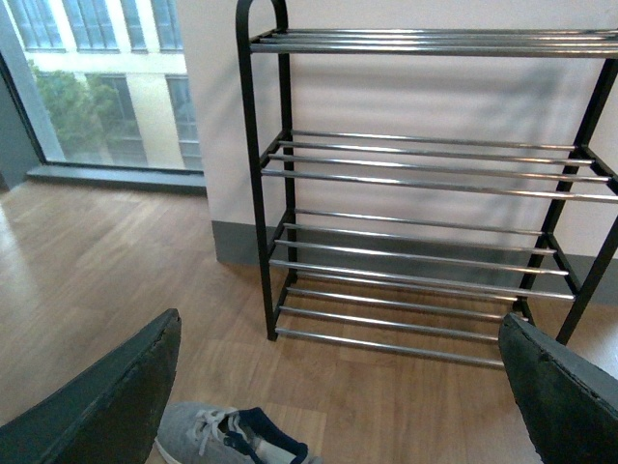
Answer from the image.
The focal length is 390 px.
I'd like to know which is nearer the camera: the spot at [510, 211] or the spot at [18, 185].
the spot at [510, 211]
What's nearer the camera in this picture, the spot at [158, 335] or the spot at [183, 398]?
the spot at [158, 335]
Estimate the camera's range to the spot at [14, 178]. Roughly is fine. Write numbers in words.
one hundred forty-two centimetres
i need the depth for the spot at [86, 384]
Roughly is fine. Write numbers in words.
seven centimetres
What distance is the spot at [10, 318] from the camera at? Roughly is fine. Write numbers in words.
eighty-two centimetres
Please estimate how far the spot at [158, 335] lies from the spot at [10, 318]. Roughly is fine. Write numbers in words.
ninety-seven centimetres
